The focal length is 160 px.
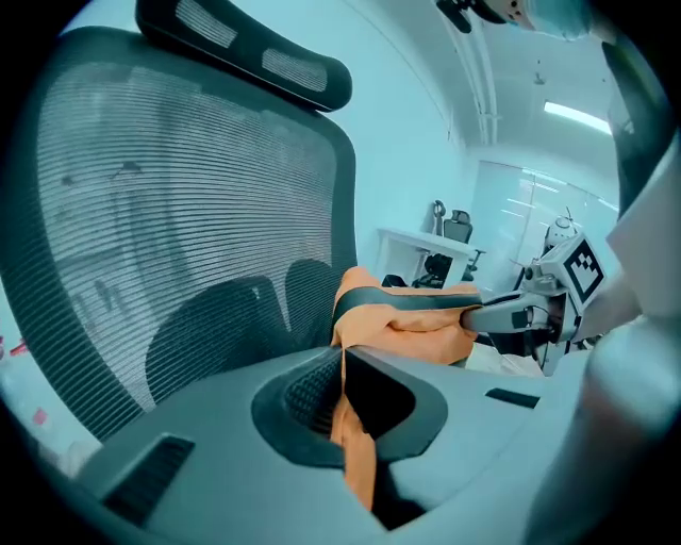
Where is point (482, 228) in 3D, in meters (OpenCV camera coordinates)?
(2.724, -0.814, 2.461)

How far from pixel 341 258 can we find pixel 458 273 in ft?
3.016

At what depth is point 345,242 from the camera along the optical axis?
0.344m

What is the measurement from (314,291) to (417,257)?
1.794 meters

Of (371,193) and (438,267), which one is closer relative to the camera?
(371,193)

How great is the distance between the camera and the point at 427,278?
6.787 feet

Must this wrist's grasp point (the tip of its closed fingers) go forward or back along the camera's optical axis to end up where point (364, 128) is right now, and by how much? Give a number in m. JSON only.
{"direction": "forward", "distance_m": 0.617}

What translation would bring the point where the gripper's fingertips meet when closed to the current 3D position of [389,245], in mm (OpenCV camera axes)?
(370, -248, 1095)

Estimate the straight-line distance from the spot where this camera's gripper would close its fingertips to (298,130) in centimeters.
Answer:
33.0

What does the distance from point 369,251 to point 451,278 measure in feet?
1.914

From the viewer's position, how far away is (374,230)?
1.086 metres

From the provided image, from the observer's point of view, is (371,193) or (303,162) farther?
(371,193)

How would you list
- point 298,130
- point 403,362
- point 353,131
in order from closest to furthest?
point 403,362, point 298,130, point 353,131

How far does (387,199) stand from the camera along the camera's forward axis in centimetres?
107.5

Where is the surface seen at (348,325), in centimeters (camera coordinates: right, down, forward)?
(0.5, 3.9, 11.1)

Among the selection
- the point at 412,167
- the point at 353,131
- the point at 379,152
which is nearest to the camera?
the point at 353,131

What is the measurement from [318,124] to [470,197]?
140.41 inches

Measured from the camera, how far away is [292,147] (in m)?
0.221

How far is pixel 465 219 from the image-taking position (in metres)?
1.816

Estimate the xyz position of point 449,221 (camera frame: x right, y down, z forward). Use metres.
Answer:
(1.541, -0.692, 1.986)

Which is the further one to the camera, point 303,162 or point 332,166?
point 332,166

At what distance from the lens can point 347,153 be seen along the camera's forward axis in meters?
0.329

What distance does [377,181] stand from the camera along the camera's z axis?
941 mm

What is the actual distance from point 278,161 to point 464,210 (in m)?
3.607

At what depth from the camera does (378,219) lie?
3.535 ft

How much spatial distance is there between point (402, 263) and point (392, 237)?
52.8cm

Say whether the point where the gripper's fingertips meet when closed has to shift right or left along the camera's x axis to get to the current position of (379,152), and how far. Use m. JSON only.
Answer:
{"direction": "right", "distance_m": 0.232}
